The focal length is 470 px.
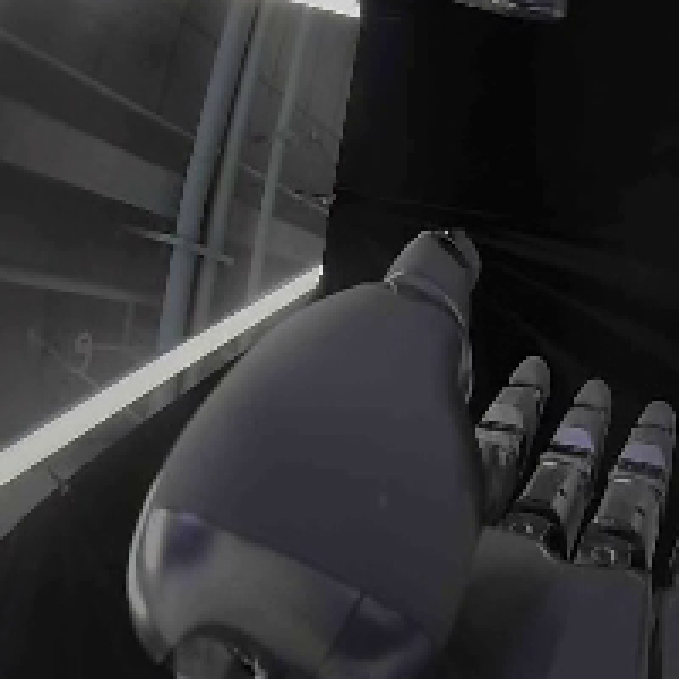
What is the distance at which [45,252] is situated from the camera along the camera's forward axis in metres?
2.06

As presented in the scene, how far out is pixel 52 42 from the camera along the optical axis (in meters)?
1.78

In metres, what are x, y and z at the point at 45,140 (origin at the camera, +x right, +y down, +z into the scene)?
(-1.439, -0.700, 1.886)

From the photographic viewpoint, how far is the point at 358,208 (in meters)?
1.61

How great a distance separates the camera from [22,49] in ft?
5.52

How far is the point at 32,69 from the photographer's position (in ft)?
5.73

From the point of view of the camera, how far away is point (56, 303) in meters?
2.17

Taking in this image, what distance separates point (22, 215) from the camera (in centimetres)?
192.5

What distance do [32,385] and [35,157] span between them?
94.6 centimetres

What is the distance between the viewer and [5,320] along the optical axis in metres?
2.02

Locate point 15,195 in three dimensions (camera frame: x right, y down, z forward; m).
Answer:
(-1.579, -0.487, 1.875)

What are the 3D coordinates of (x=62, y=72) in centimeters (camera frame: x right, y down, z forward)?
(-137.7, -96.3, 185.3)

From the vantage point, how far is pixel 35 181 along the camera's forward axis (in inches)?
75.83
